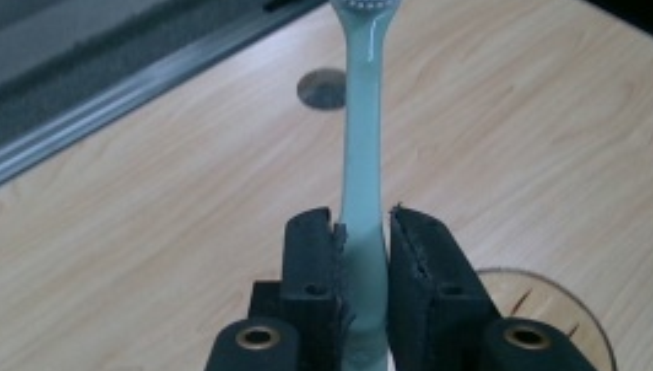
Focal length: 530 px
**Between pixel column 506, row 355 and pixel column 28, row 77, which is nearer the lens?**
pixel column 506, row 355

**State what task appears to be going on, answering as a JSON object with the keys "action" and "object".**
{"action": "holding between the gripper's jaws", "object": "pale green toothbrush"}

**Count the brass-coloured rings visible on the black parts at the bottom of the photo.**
There are two brass-coloured rings.

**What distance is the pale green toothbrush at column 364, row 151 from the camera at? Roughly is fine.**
approx. 10 cm

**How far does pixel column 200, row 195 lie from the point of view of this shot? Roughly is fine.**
approx. 38 cm

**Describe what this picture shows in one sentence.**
A black two-jaw gripper holds a pale green, toothbrush-like object upright above a light wood-grain surface, with a round slotted wooden-looking item at the lower right and a small dark disc on the surface.

